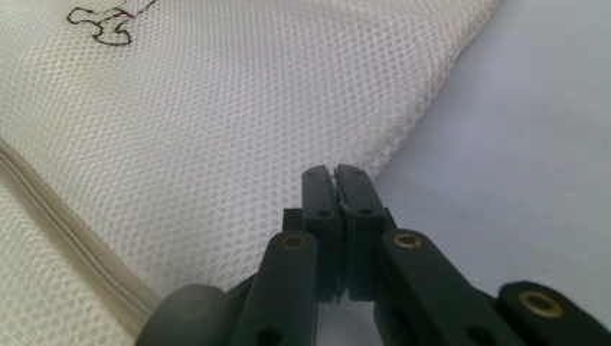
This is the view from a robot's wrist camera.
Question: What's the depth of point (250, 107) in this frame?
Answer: 16.9 cm

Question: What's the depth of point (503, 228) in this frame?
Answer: 12.4 cm

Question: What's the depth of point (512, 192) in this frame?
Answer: 12.8 cm

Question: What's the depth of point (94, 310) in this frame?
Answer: 10.8 cm

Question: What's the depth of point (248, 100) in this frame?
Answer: 17.2 cm

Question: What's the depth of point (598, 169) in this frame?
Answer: 12.7 cm

